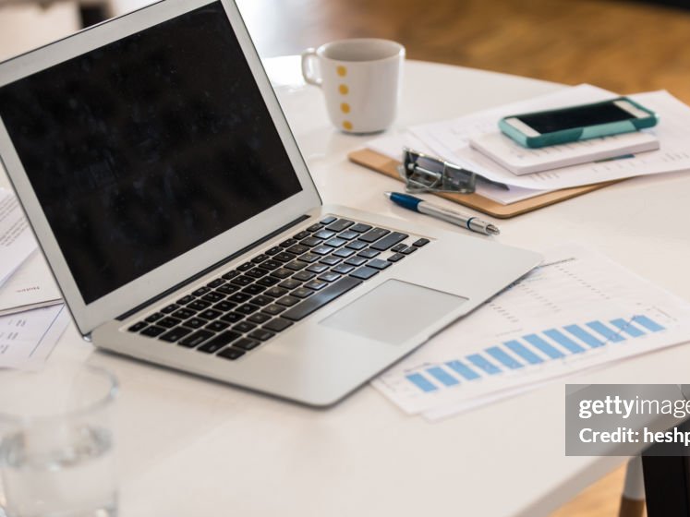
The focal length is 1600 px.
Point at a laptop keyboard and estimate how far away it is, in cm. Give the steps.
Position in the image: (278, 287)
Edge pixels: (127, 330), (426, 239)
Apparent size = √((426 − 127)² + (330 − 239)²) = 313 px
True size ≈ 22.9 cm
Distance from the camera = focal length × true size ÷ apparent size = 1600 × 22.9 ÷ 313 = 117.1 cm
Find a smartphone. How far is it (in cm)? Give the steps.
Position in the image: (577, 122)
Edge pixels: (503, 131), (655, 114)
Apparent size = √((655 − 503)² + (131 − 114)²) = 153 px
True size ≈ 13.7 cm
Distance from the camera = focal length × true size ÷ apparent size = 1600 × 13.7 ÷ 153 = 143.3 cm
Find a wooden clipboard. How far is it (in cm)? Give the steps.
Position in the image: (473, 198)
Edge pixels: (348, 158), (621, 181)
Apparent size = √((621 − 348)² + (181 − 158)²) = 274 px
True size ≈ 22.9 cm
Distance from the camera = focal length × true size ÷ apparent size = 1600 × 22.9 ÷ 274 = 133.7 cm
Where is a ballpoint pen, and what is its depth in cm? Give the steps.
Position in the image: (442, 212)
Edge pixels: (384, 194), (499, 232)
Apparent size = √((499 − 384)² + (232 − 194)²) = 121 px
True size ≈ 9.9 cm
Distance from the camera = focal length × true size ÷ apparent size = 1600 × 9.9 ÷ 121 = 130.9 cm
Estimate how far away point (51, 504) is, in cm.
96.9
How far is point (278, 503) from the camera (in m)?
0.994
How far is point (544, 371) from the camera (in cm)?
109.2
